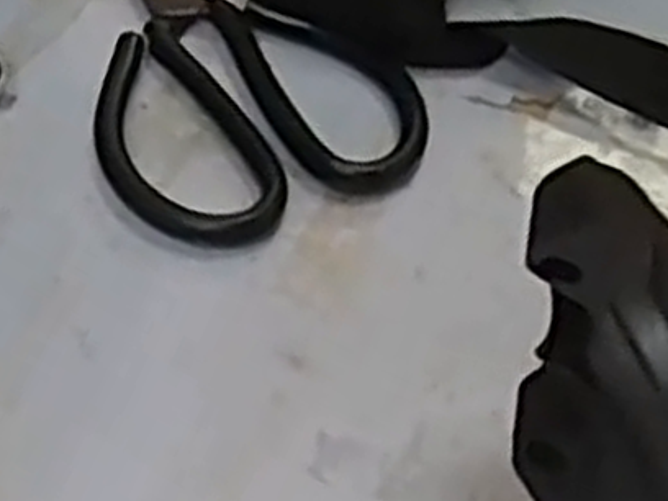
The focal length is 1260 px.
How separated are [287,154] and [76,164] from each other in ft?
0.222

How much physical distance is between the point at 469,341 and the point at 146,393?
3.62 inches

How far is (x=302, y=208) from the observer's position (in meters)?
0.396

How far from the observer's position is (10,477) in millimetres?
331

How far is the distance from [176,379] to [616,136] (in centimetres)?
16.6

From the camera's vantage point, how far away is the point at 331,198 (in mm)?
397

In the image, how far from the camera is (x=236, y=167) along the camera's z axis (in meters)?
0.402

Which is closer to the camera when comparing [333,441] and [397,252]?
[333,441]

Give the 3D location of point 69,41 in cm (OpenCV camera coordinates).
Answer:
(-9.3, -7.3, 43.3)

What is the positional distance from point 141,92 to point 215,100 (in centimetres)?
2.8

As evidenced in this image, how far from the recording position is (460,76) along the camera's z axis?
1.420ft

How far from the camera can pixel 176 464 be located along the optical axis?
0.340 metres

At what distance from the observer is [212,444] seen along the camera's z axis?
34.5cm

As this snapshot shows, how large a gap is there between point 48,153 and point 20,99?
30mm

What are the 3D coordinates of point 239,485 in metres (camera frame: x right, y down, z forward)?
(-0.025, 0.062, 0.338)

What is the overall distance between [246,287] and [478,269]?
0.068m

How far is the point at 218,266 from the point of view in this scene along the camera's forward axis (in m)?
0.383

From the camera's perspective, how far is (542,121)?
426 millimetres

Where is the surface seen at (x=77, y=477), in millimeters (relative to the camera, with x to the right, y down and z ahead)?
(-68, 60, 333)
